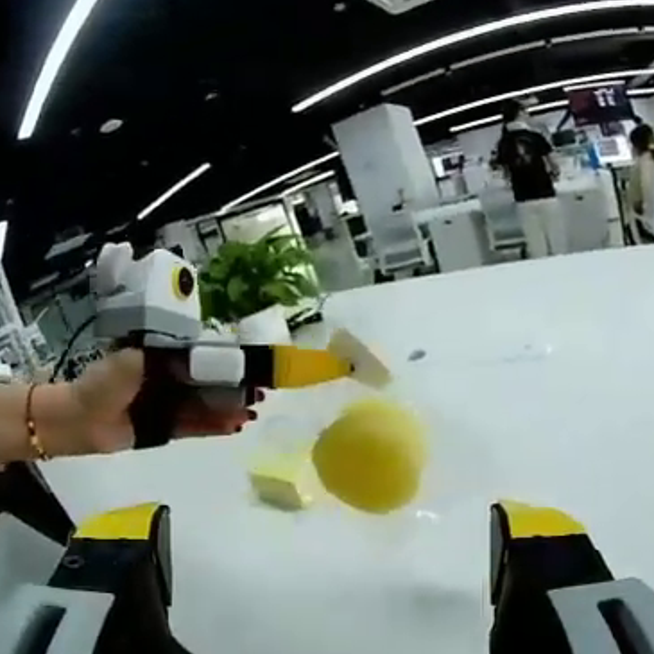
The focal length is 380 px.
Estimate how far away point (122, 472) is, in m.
0.650
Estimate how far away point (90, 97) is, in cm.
223.1
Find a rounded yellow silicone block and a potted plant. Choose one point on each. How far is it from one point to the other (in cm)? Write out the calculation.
Rounded yellow silicone block: at (370, 454), depth ≈ 21.6 cm
Potted plant: at (255, 275), depth ≈ 91.2 cm
Gap across the image ≈ 31.2 cm
Depth gap = 91.2 - 21.6 = 69.6 cm
Total distance = sqrt(gap across the image^2 + depth gap^2) = sqrt(31.2^2 + 69.6^2) = 76.3 cm
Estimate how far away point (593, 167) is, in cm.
392.1
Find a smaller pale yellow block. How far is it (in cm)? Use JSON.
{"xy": [282, 484], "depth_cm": 42.0}
